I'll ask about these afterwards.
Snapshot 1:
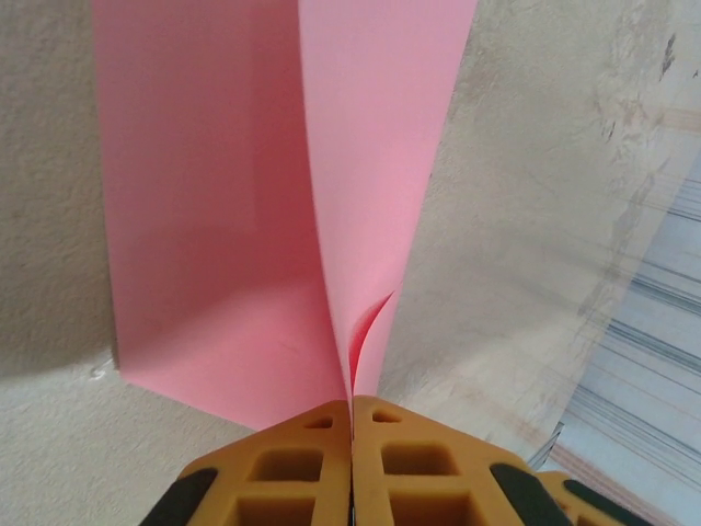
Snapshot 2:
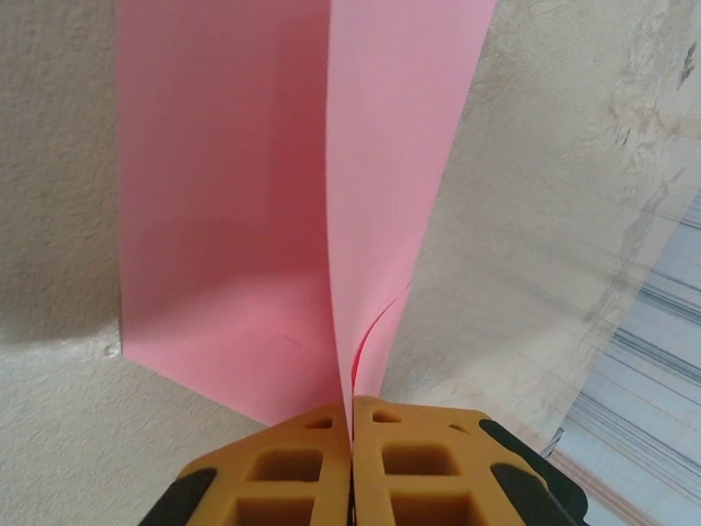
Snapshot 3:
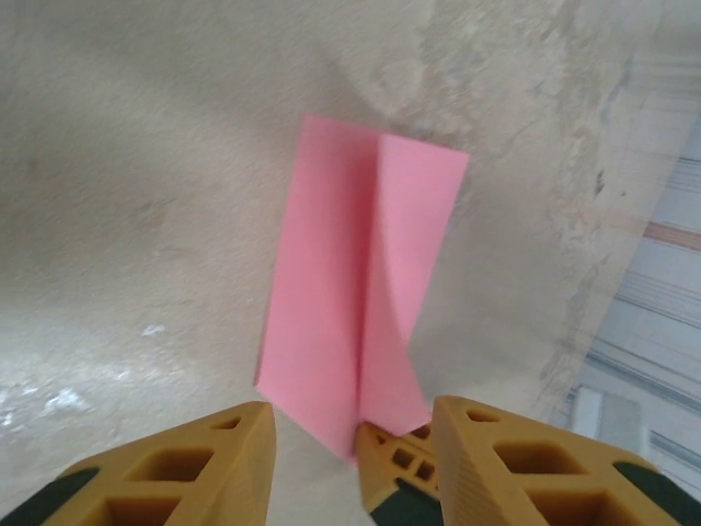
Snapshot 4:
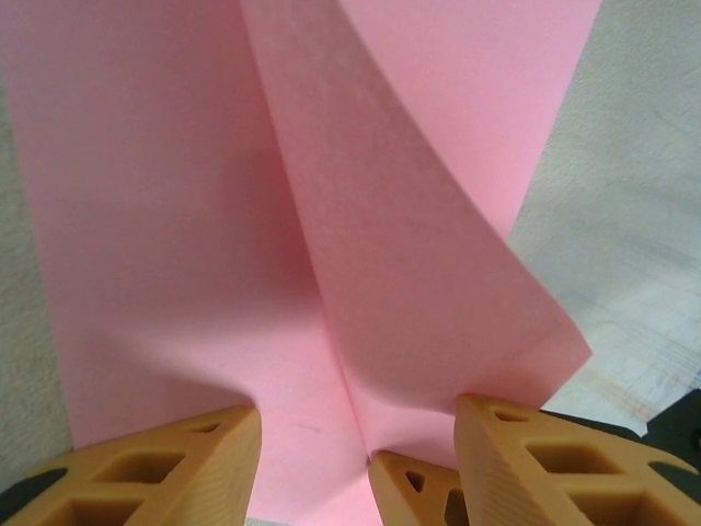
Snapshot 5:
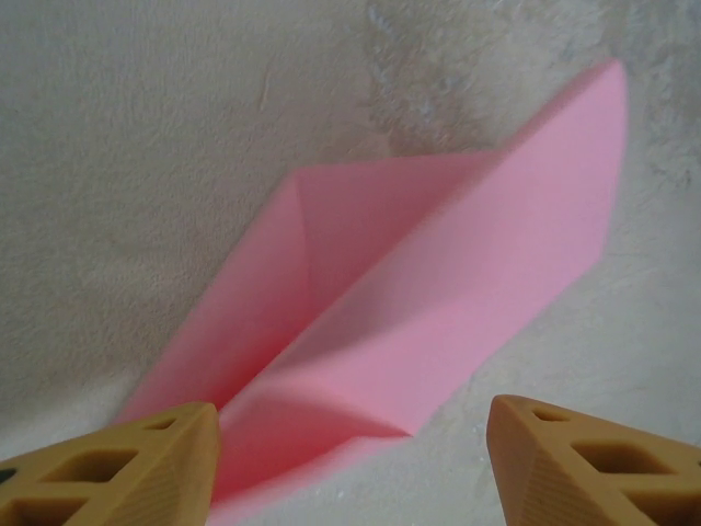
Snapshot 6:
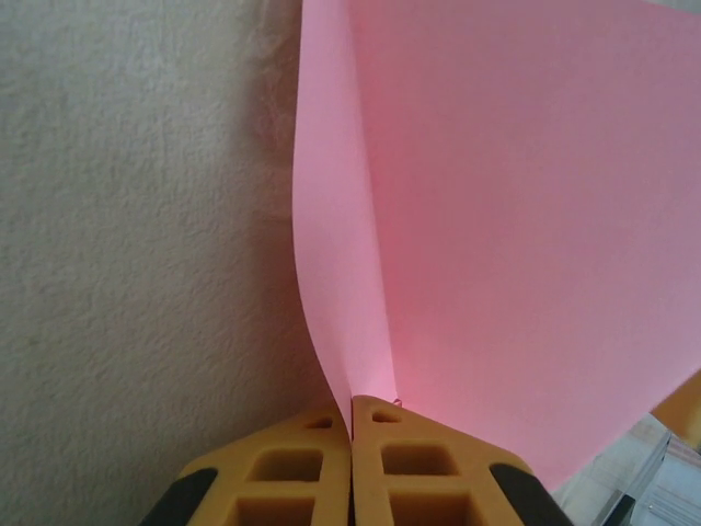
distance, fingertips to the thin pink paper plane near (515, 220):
5.9 cm
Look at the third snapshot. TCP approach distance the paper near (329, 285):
8.2 cm
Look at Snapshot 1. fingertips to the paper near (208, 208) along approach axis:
1.4 cm
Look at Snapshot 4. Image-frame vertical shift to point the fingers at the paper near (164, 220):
Up
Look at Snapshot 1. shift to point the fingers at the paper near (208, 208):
2.9 cm left, then 4.3 cm up
